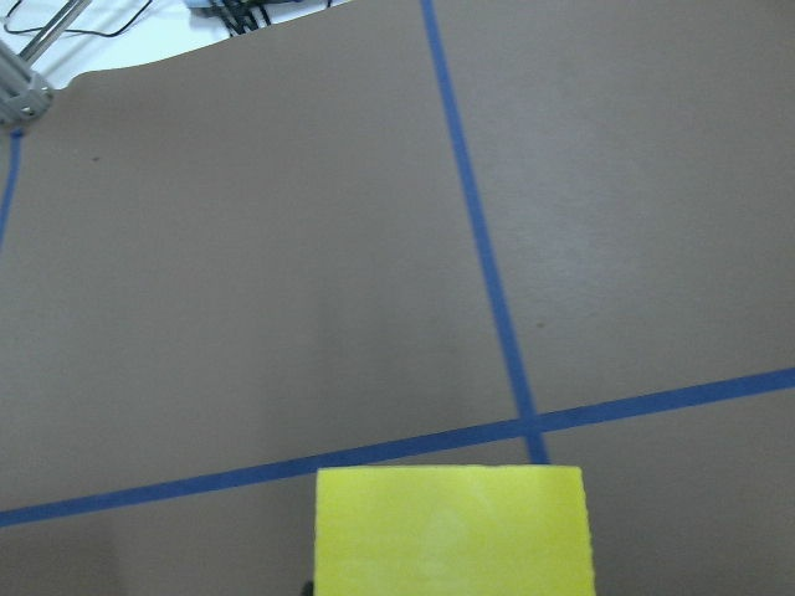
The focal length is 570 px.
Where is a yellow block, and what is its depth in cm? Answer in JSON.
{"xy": [531, 524], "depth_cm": 12.6}
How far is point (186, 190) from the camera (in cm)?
43.9
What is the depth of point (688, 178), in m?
0.348
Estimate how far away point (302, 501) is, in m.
0.315
